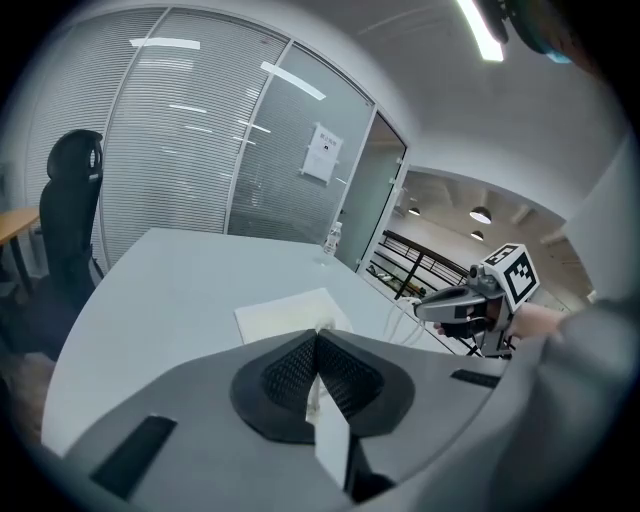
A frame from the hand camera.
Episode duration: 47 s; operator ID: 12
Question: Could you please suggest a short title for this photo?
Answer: Gripper over an office table

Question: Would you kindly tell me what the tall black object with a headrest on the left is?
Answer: It is a black office chair.

Question: Where along the depth axis is the point at column 289, row 315, counting from the camera, in meters?
Answer: 0.374

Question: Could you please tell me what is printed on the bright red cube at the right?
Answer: The cube is white, with black-and-white marker patterns.

Question: Is the spot at pixel column 278, row 322 in front of the spot at pixel column 261, row 154, as seen from the camera? True or false?
Answer: True.

Question: Length of the straight line joining the spot at pixel column 216, row 206 and the point at column 289, row 315, in meters?
Answer: 1.131

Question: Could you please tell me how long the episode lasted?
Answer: The episode lasted 47 seconds.

